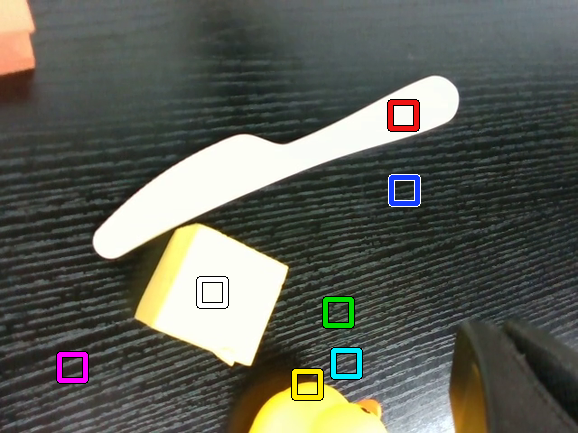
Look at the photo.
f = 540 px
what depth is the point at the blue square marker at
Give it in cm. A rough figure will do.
25 cm
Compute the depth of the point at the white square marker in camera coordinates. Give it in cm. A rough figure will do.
17 cm
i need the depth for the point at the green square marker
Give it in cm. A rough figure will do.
23 cm
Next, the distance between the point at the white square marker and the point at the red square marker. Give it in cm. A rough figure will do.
13 cm
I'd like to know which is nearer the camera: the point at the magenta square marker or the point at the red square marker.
the point at the magenta square marker
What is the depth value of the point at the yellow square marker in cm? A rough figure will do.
21 cm
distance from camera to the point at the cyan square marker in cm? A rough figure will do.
23 cm
